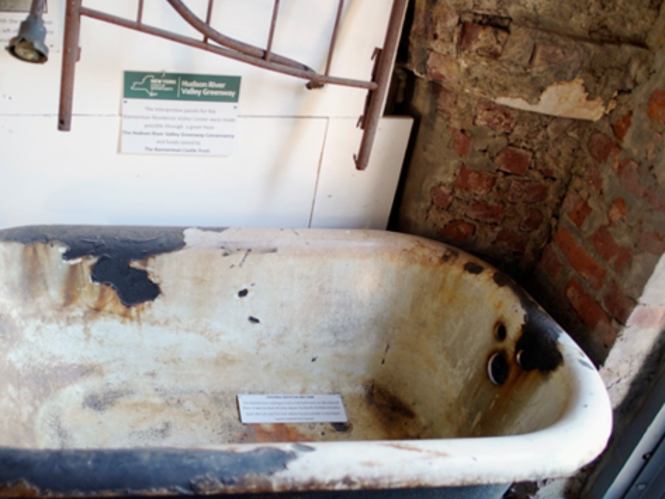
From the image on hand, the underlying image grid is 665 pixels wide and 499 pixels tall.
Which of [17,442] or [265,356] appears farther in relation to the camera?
[265,356]

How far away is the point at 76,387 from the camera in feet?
5.15

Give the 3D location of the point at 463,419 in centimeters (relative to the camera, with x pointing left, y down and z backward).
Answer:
(-34, 45, -161)

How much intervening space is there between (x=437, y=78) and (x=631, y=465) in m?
1.11

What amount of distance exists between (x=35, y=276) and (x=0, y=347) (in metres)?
0.20

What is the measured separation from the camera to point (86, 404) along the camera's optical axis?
156 cm

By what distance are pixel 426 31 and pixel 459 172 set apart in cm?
40

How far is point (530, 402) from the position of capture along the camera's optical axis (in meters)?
1.39

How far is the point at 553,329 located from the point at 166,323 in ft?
3.25

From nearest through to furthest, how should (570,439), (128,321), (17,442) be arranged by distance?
(570,439)
(17,442)
(128,321)

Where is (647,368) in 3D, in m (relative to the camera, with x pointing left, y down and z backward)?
(-0.75, 0.29, -1.51)

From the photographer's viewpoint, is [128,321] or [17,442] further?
[128,321]

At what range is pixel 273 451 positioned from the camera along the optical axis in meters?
0.97

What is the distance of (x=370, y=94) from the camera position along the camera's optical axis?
1660 millimetres

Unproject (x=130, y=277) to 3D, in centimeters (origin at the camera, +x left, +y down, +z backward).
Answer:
(54, 8, -155)

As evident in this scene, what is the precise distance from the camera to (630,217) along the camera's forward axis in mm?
1443

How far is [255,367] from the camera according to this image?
1.72m

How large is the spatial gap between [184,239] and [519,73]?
94 centimetres

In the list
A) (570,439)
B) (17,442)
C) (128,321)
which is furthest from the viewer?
(128,321)

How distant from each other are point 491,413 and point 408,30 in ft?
3.47

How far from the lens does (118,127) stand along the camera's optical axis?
155cm

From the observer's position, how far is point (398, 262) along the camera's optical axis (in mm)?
1698

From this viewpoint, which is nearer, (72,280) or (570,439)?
(570,439)
